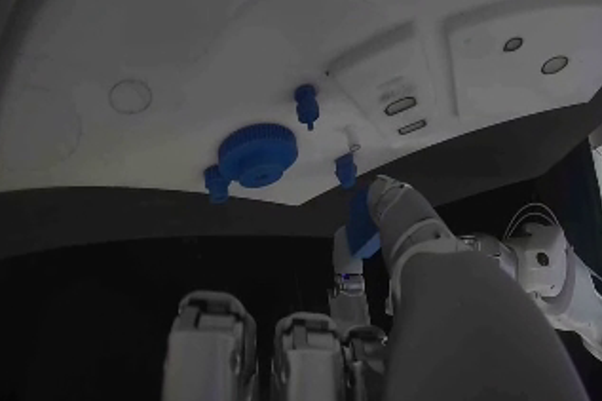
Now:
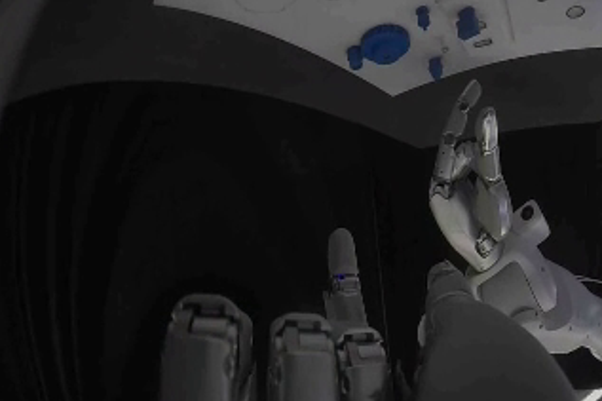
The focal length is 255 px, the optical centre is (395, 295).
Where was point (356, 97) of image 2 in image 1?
[248, 216]
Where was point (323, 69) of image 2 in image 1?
[188, 199]
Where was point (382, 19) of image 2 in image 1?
[241, 120]
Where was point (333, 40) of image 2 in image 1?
[178, 167]
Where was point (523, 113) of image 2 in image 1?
[455, 186]
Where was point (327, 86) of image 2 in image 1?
[204, 214]
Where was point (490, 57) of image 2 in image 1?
[422, 142]
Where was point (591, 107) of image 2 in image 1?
[535, 166]
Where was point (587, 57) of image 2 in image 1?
[545, 119]
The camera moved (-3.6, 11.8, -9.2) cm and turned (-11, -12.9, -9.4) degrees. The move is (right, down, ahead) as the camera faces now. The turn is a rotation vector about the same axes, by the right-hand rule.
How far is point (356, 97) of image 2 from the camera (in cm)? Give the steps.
In image 1: (248, 216)
Lens distortion: too large to triangulate
Depth by eye ≈ 41.6 cm
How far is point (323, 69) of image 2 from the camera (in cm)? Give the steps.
In image 1: (188, 199)
Lens distortion: too large to triangulate
Depth by eye ≈ 30.7 cm
